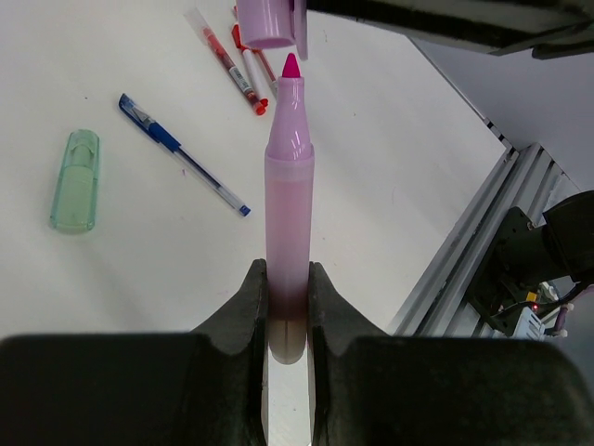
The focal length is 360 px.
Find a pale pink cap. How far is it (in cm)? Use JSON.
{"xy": [271, 23], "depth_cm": 9.5}
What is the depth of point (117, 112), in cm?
30.9
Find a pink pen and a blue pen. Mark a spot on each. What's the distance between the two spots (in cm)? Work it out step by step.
Pink pen: at (290, 150), depth ≈ 9.7 cm
Blue pen: at (149, 125), depth ≈ 31.0 cm
Gap in the image plane ≈ 14.2 cm
Depth gap = 31.0 - 9.7 = 21.3 cm
Total distance = √(gap in the image plane² + depth gap²) = √(14.2² + 21.3²) = 25.6 cm
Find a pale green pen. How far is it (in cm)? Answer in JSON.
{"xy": [75, 200], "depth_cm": 25.4}
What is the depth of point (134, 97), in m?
0.322
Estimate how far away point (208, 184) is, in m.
0.319
